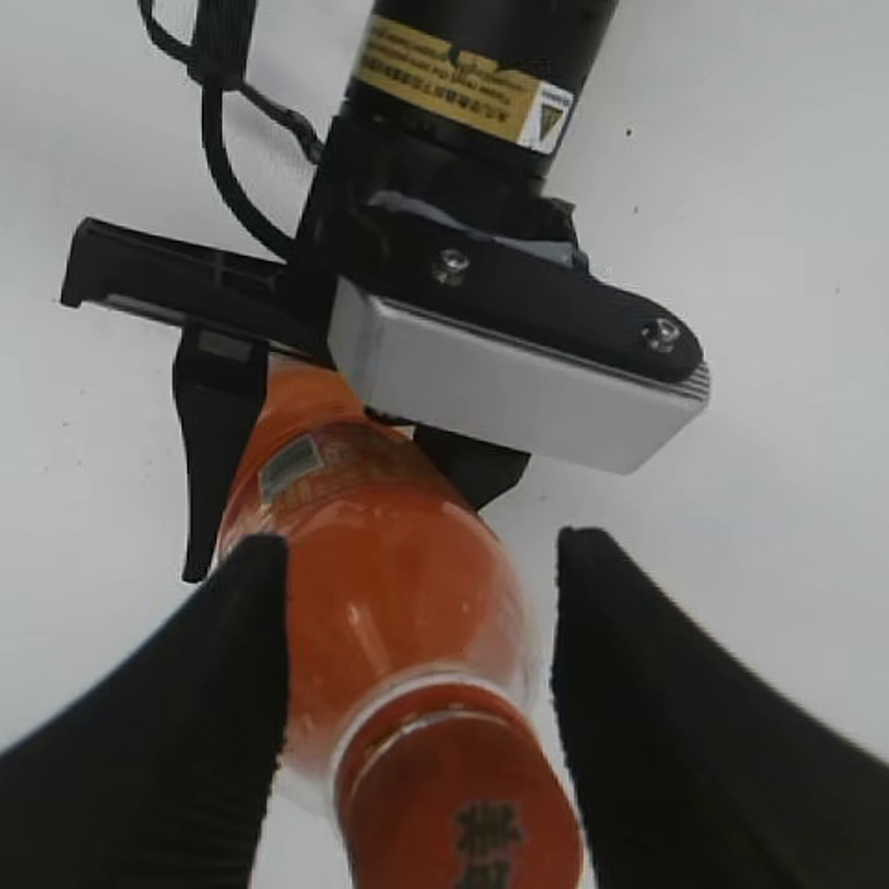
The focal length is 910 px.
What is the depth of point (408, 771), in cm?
10.5
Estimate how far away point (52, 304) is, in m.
0.316
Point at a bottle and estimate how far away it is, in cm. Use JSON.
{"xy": [410, 736], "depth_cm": 10.7}
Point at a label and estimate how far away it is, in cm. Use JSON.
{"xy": [463, 87], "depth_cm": 19.4}
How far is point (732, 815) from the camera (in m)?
0.063
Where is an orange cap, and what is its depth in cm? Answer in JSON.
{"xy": [456, 801], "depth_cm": 10.2}
